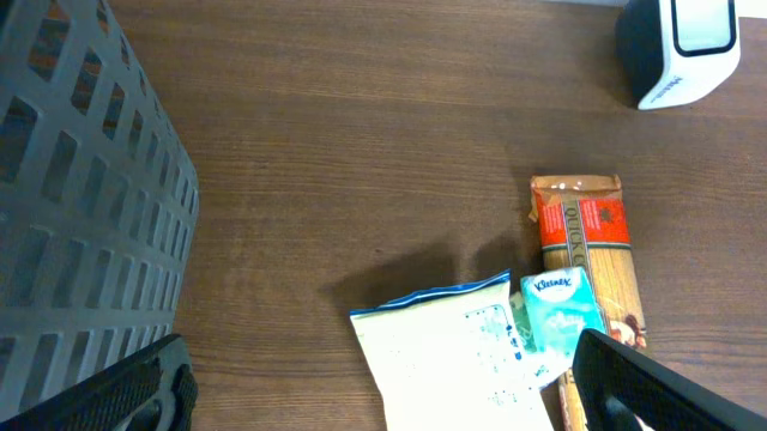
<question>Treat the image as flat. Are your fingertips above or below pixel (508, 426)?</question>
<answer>In the image, the fingertips are above pixel (508, 426).</answer>
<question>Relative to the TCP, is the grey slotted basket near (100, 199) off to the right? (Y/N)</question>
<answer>N.</answer>
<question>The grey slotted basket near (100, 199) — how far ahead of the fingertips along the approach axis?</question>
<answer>Along the tool axis, the grey slotted basket near (100, 199) sits beyond the tool tip by 0.102 m.</answer>
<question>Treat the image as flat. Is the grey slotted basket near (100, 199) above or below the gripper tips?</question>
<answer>In the image, the grey slotted basket near (100, 199) is above the gripper tips.</answer>
